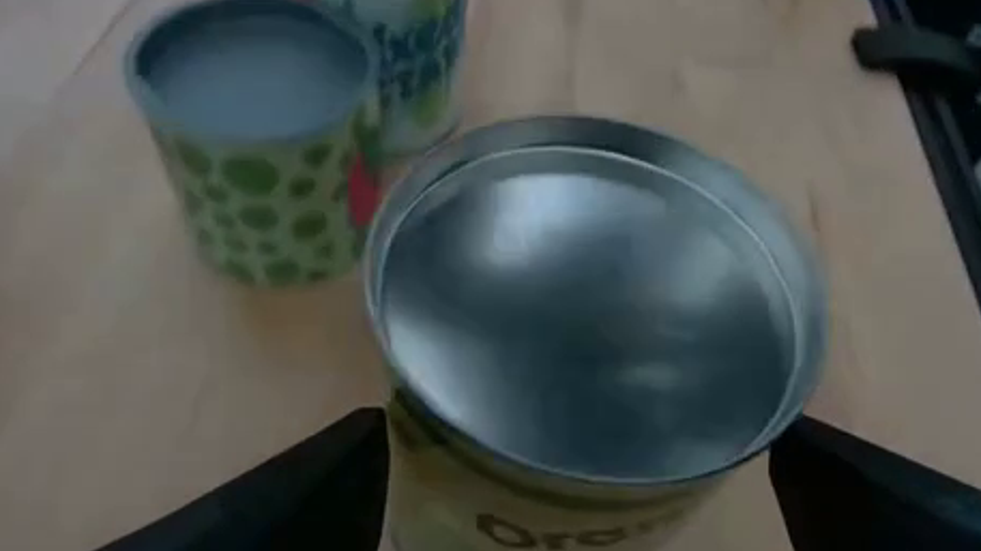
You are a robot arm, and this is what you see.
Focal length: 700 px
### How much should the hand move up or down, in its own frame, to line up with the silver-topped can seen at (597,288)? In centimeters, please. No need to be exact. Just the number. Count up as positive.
3

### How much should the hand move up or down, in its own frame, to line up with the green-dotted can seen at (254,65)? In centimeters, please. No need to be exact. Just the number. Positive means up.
6

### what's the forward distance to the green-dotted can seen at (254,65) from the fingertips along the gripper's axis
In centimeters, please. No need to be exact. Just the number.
11

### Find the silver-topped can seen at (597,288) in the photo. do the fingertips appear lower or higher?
lower

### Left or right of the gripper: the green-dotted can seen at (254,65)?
left

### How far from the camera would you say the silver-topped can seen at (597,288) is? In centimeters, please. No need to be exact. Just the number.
10

